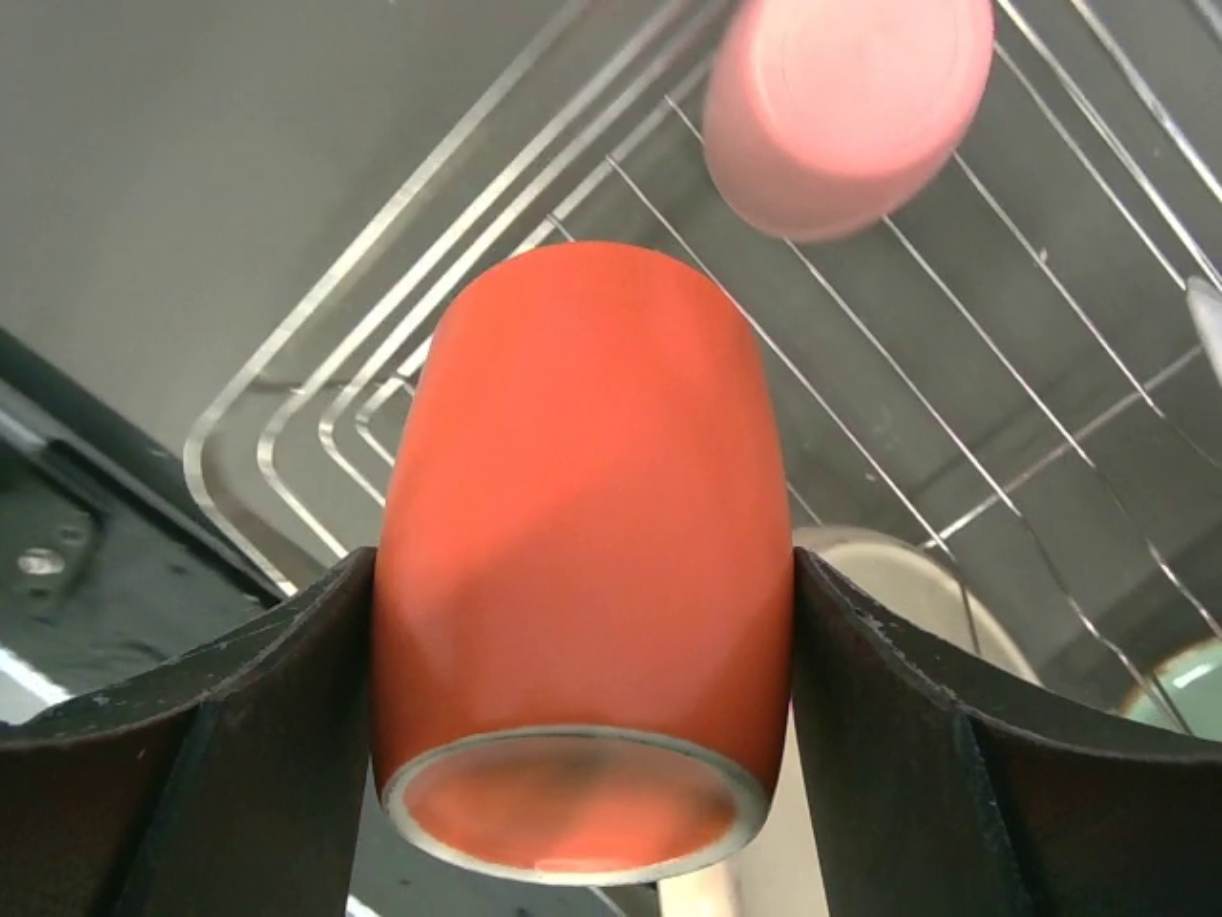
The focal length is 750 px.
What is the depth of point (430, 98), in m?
0.299
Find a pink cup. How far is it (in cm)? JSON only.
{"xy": [850, 104], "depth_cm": 16.3}
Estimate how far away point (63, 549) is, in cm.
36.8
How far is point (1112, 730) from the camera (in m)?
0.067
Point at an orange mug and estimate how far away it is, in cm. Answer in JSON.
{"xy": [583, 518], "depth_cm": 10.7}
